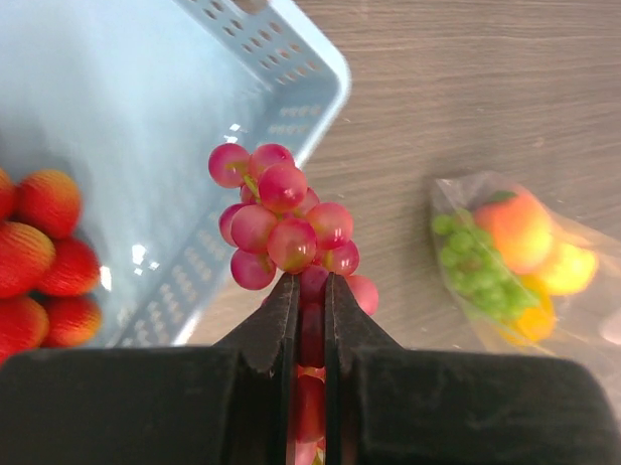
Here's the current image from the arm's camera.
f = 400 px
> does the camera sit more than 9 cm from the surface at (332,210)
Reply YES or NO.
YES
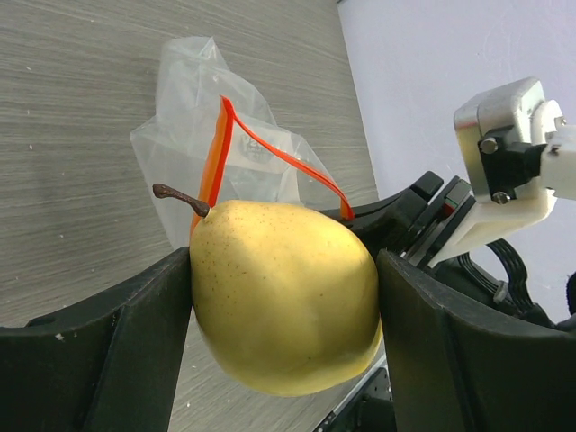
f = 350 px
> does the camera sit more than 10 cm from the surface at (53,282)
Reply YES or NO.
YES
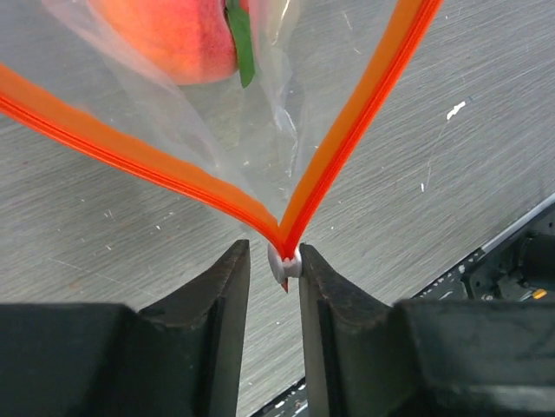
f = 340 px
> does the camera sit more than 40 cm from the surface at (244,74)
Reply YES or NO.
NO
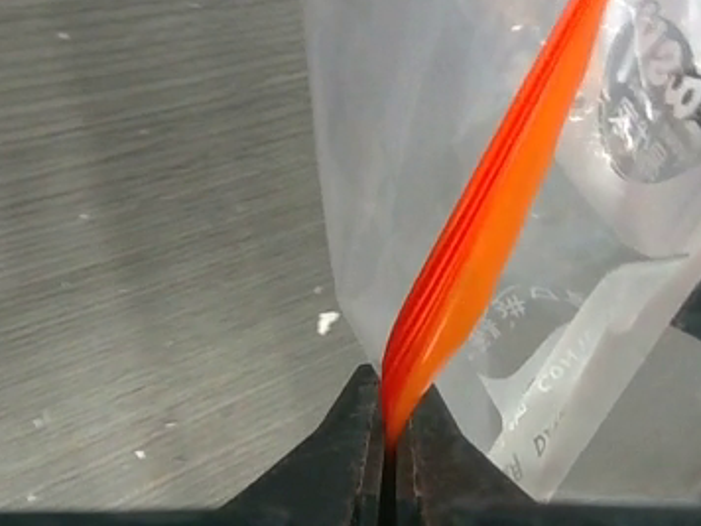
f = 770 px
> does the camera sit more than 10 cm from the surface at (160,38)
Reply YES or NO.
YES
